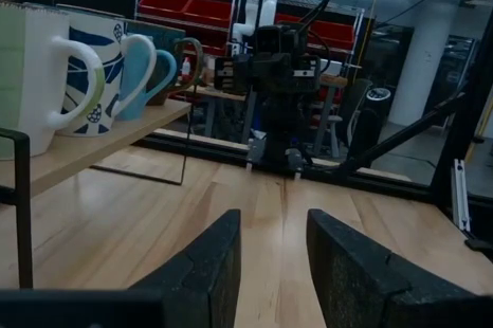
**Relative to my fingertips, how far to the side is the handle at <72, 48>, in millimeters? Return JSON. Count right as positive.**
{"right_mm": -133}

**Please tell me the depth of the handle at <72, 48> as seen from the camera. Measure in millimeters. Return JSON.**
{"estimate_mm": 237}

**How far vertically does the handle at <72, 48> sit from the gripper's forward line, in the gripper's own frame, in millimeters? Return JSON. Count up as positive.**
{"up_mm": 53}

